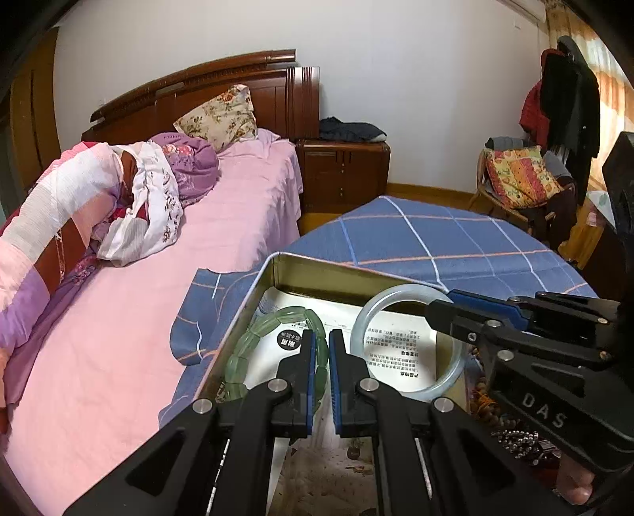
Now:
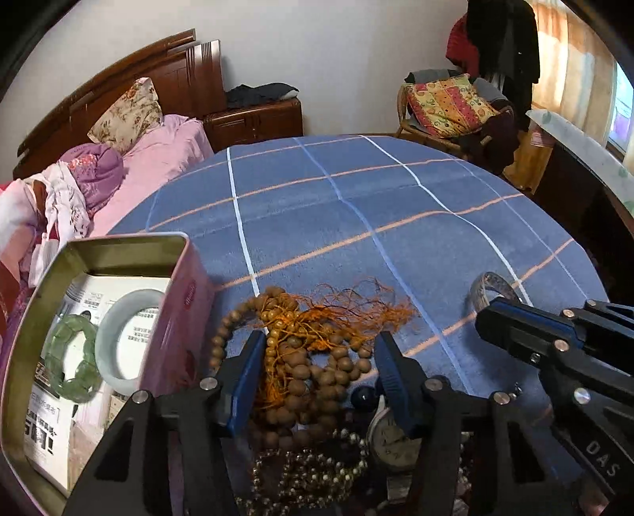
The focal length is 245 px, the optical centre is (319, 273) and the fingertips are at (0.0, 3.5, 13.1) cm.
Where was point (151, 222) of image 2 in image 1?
[358, 258]
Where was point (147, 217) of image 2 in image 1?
[349, 251]
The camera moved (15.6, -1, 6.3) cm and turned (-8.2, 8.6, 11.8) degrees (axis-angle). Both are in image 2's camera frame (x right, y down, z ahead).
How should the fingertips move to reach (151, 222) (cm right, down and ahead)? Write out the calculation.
Match in image 1: (358, 258)
Lens distortion: too large to triangulate
Depth ≈ 19.3 cm
Right of the camera ≈ -16.2 cm
Down from the camera ≈ -5.0 cm
From the fingertips = (right, down, depth) − fingertips = (-16.2, -5.0, 19.3) − (0.0, 3.5, 13.1) = (-16.2, -8.5, 6.2) cm
Between the fingers? no
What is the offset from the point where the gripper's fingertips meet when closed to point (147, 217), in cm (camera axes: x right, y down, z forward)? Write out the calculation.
Match in image 1: (349, 251)
Lens distortion: too large to triangulate
Depth ≈ 19.9 cm
Right of the camera ≈ -17.5 cm
Down from the camera ≈ -5.7 cm
From the fingertips = (right, down, depth) − fingertips = (-17.5, -5.7, 19.9) − (0.0, 3.5, 13.1) = (-17.5, -9.2, 6.8) cm
Between the fingers? no
